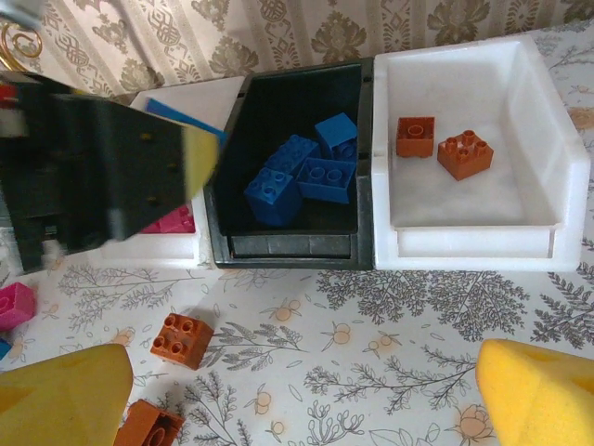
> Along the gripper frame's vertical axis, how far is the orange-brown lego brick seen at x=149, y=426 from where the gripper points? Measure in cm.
Down 13.1 centimetres.
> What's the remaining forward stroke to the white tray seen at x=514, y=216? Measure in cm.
About 18.0 centimetres.
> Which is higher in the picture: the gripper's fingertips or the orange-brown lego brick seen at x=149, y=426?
The gripper's fingertips.
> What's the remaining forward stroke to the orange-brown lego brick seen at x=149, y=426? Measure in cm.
About 7.5 centimetres.
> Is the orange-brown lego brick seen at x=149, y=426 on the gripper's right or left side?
Left.
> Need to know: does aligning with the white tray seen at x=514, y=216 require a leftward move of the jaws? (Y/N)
N.
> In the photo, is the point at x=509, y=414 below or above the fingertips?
Below.
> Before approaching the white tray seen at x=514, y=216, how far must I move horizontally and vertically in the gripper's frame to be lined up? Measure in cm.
Right 16.4 centimetres / down 4.0 centimetres.
